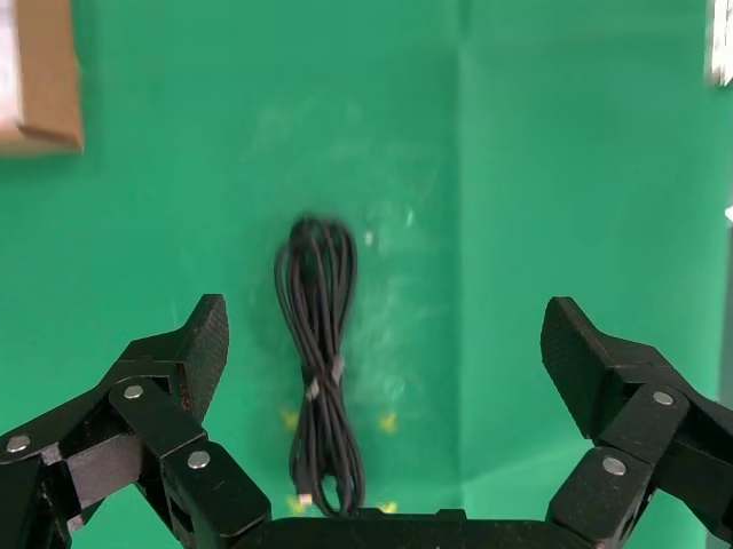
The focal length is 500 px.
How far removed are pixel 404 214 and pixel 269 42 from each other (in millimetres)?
132

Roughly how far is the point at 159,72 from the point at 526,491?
1.137ft

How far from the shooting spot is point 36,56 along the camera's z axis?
28.4cm

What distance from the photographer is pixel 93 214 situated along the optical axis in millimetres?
316

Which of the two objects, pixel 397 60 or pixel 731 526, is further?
pixel 397 60

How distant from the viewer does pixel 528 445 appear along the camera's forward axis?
306 mm

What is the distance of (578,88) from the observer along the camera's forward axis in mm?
288

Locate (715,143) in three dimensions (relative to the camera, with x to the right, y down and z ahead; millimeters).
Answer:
(198, -74, 284)

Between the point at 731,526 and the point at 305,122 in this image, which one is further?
the point at 305,122

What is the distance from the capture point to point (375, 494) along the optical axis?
31.6 centimetres

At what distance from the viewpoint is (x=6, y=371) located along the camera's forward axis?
1.078 feet

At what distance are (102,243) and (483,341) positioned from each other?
0.249 meters

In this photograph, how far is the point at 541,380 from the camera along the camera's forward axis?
0.302m

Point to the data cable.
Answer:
[322, 360]

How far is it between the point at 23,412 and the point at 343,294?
0.768ft

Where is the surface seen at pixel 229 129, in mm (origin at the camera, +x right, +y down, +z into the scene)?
(-84, -89, 306)

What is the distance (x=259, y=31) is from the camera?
30.1 cm
